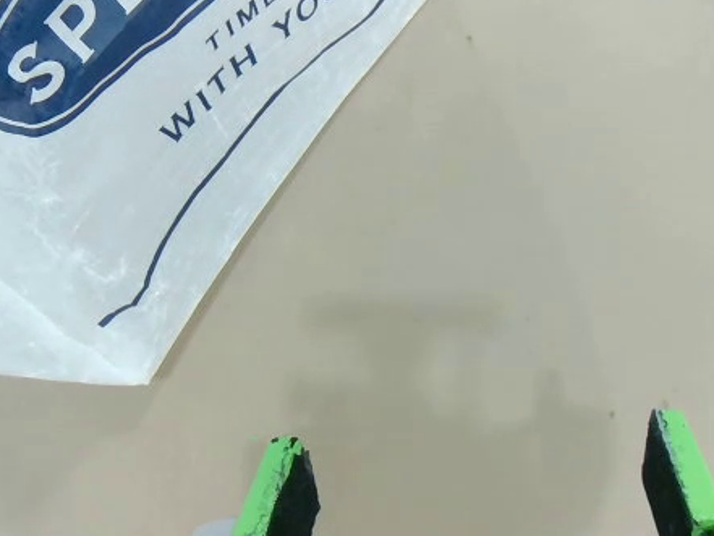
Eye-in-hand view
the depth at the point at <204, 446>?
approximately 219 mm
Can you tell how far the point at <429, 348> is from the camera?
approximately 225 mm
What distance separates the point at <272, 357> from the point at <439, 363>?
approximately 65 mm
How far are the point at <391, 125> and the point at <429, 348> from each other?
approximately 95 mm
